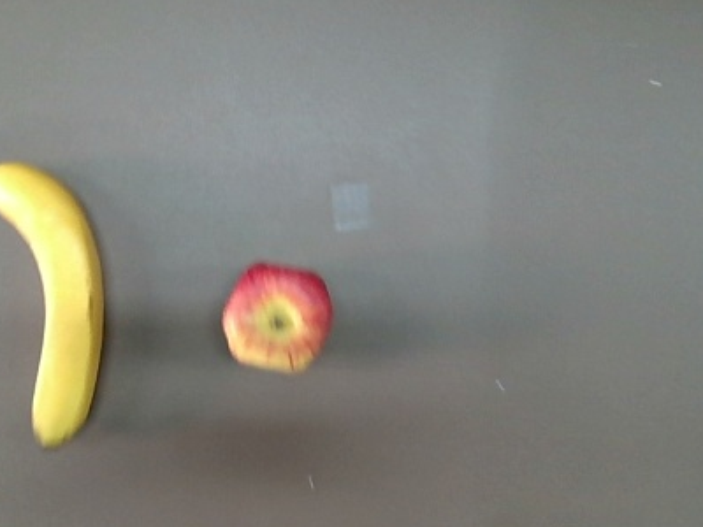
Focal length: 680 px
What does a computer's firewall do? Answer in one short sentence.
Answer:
A firewall monitors network traffic and blocks connections that aren't allowed.
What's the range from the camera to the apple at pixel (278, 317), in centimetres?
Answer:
About 40.0 cm
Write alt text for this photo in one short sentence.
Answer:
A yellow banana and a red and yellow apple lie on a plain grey surface.
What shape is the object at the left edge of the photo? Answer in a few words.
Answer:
Long and curved
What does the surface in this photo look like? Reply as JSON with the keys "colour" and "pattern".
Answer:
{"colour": "grey", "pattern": "plain"}
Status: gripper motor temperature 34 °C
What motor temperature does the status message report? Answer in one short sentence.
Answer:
The gripper motor temperature is 34 °C.
